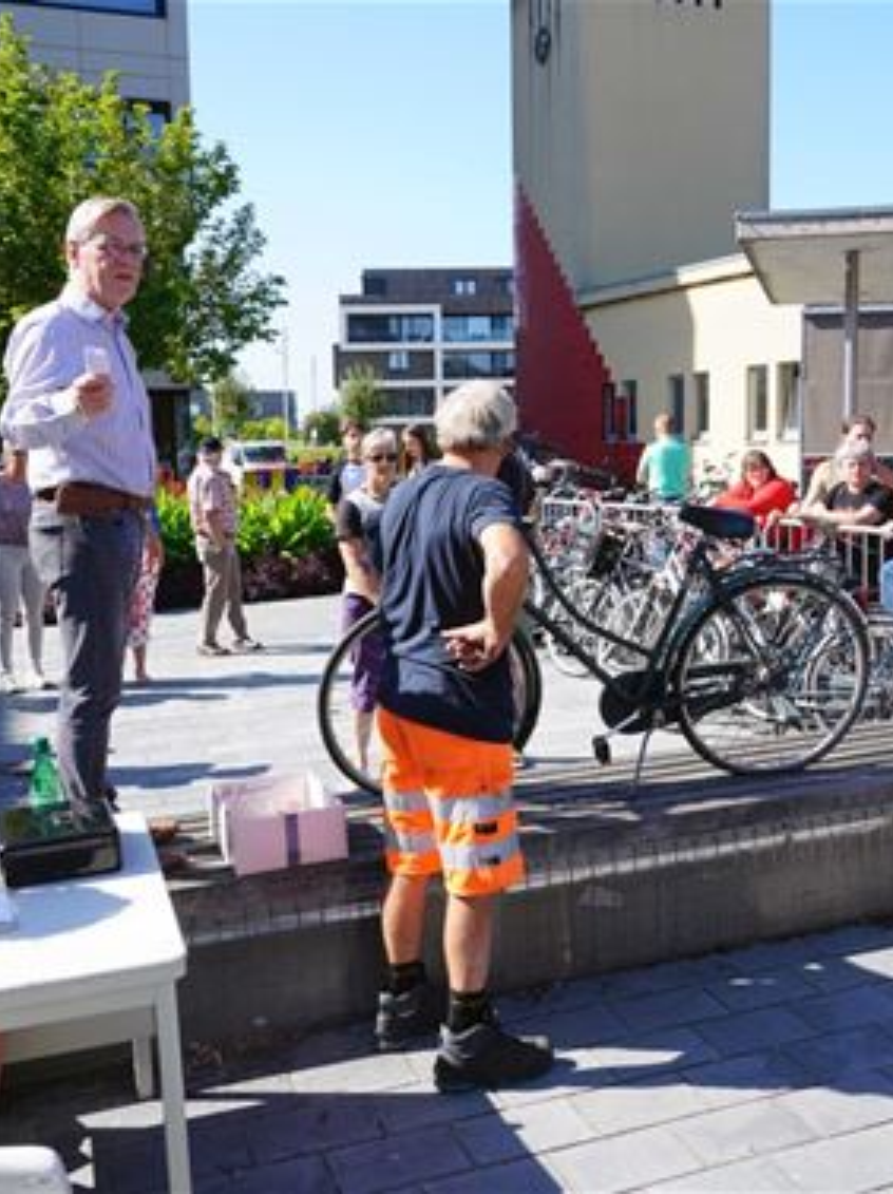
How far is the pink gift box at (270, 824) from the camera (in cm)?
354.2
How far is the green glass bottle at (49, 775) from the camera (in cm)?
333.8
